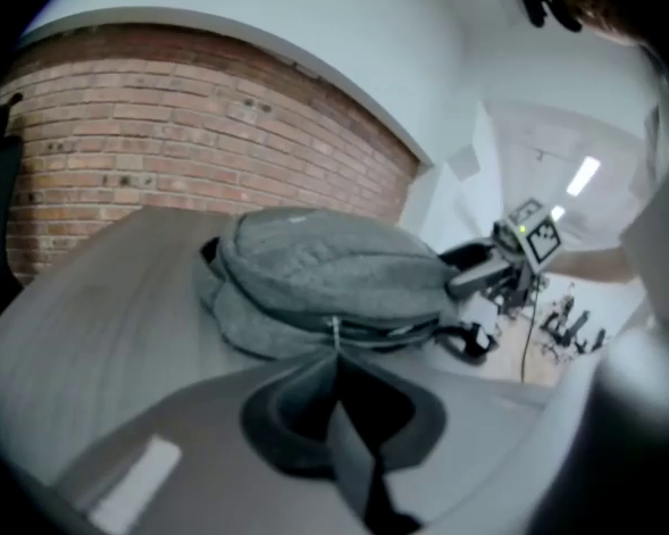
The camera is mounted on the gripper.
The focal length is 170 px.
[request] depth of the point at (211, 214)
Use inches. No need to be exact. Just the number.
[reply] 22
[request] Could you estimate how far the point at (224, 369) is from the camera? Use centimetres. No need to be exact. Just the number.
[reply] 11
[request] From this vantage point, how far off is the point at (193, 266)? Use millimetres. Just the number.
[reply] 224
